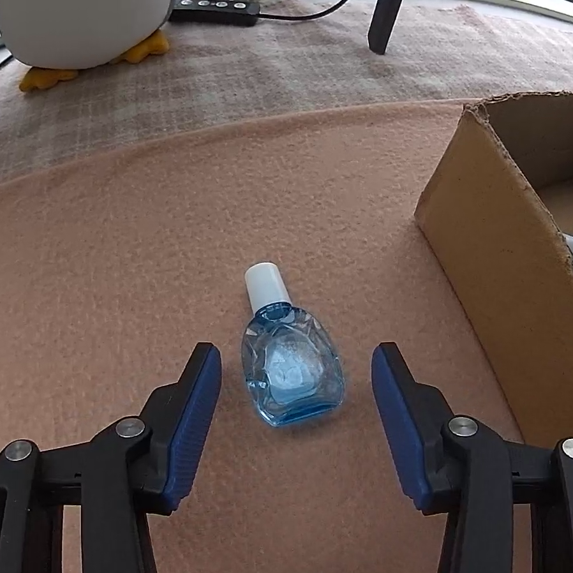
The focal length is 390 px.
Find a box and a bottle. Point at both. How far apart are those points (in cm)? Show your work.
Box: pixel (490, 260), depth ≈ 12.0 cm
Bottle: pixel (289, 369), depth ≈ 11.5 cm
Gap across the image ≈ 7.4 cm
Depth gap = 12.0 − 11.5 = 0.5 cm
Straight-line distance = √(gap across the image² + depth gap²) = √(7.4² + 0.5²) = 7.4 cm
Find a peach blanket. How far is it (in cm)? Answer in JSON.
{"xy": [50, 305], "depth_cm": 13.1}
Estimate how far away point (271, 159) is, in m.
0.177
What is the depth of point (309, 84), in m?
0.213
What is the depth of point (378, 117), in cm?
19.9
